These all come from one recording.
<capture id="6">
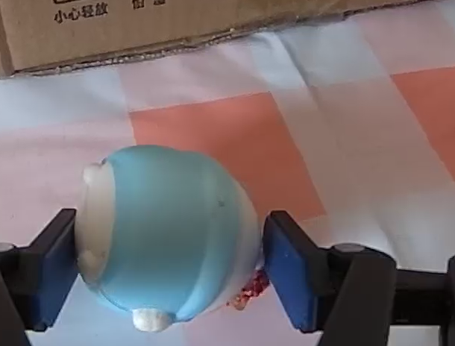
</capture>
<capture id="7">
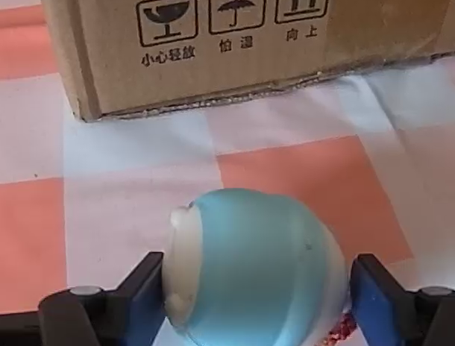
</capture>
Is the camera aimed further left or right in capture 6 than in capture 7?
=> right
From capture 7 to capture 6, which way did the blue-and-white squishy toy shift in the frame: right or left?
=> left
